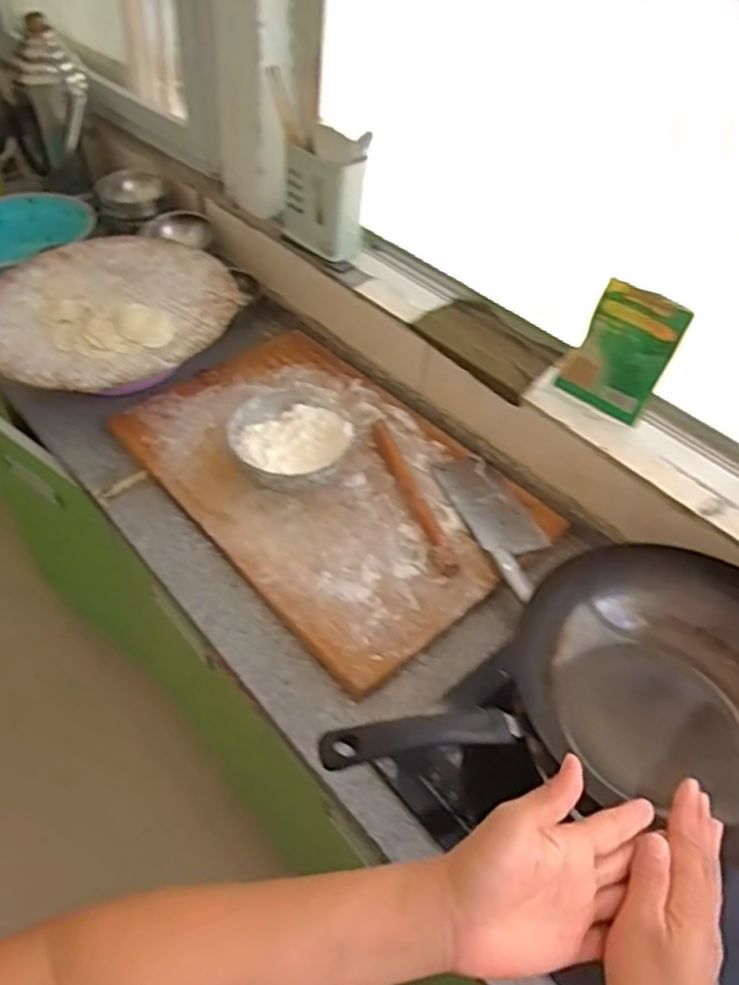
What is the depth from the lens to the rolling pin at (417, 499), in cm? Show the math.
Opposite edges: (375, 420), (453, 576)
Actual size across the line of sight ~ 24.5 cm
Apparent size = sqrt((453 - 375)**2 + (576 - 420)**2) = 174 px
Focal length ~ 680 px
Depth = focal length * actual size / apparent size = 680 * 24.5 / 174 = 95.7 cm
